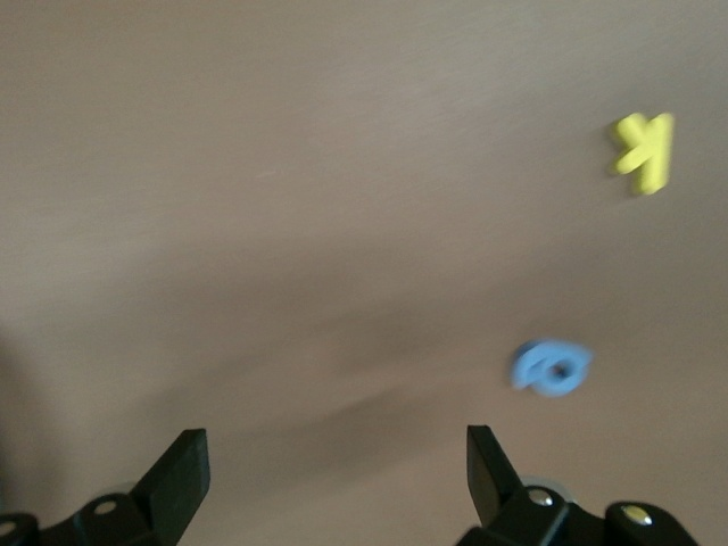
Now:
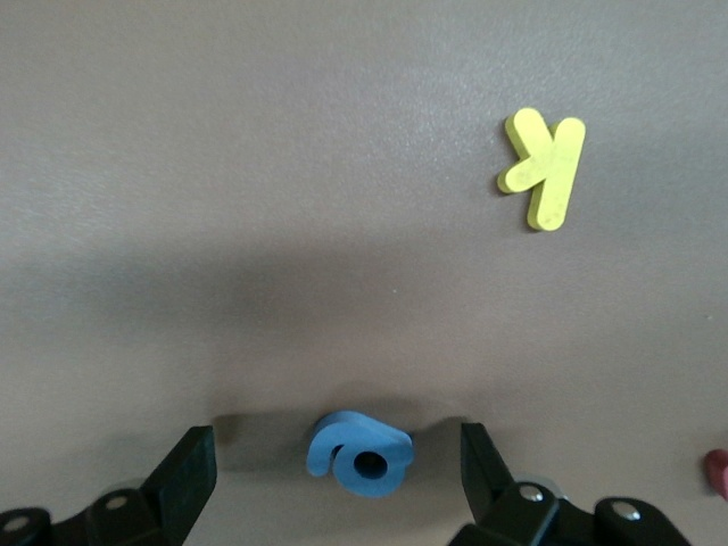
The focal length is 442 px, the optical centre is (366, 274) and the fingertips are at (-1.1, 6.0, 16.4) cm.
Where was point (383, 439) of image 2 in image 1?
[569, 350]
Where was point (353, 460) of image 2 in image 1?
[548, 369]
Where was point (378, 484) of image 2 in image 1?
[569, 380]
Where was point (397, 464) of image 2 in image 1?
[580, 364]
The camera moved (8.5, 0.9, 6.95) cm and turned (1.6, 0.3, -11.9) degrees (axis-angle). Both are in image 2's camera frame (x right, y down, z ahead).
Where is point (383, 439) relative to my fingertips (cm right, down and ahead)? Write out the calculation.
In image 1: (569, 350)
Lens distortion: small
Corrected for the turn = (569, 350) rotated by (-1.6, -0.3, 11.9) degrees = (546, 403)
Disparity in x = 546 - 383 = 163 px
Pixels from centre = 546 - 366 = 180 px
Depth = (focal length * move right - pixels from centre * move ahead) / disparity = (442 * 8.5 - 180 * 6.95) / 163 = (3757 - 1251) / 163 = 2506 / 163 = 15.4 cm
Right of the camera = (x - centre x) * depth / focal length = (383 - 366) * 15.4 / 442 = 0.6 cm
Down from the camera = (y - centre y) * depth / focal length = (439 - 274) * 15.4 / 442 = 5.7 cm
From the fingertips = (right, down, depth) - fingertips = (0.6, 5.7, 15.4) - (-1.1, 6.0, 16.4) = (1.7, -0.3, -1.0) cm
Between the fingers? yes
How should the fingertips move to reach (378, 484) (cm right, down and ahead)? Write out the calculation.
In image 1: (569, 380)
Lens distortion: small
Corrected for the turn = (569, 380) rotated by (-1.6, -0.3, 11.9) degrees = (540, 433)
Disparity in x = 540 - 378 = 162 px
Pixels from centre = 540 - 366 = 174 px
Depth = (focal length * move right - pixels from centre * move ahead) / disparity = (442 * 8.5 - 174 * 6.95) / 162 = (3757 - 1209.3) / 162 = 2547.7 / 162 = 15.7 cm
Right of the camera = (x - centre x) * depth / focal length = (378 - 366) * 15.7 / 442 = 0.4 cm
Down from the camera = (y - centre y) * depth / focal length = (484 - 274) * 15.7 / 442 = 7.5 cm
From the fingertips = (right, down, depth) - fingertips = (0.4, 7.5, 15.7) - (-1.1, 6.0, 16.4) = (1.5, 1.5, -0.7) cm
Between the fingers? maybe
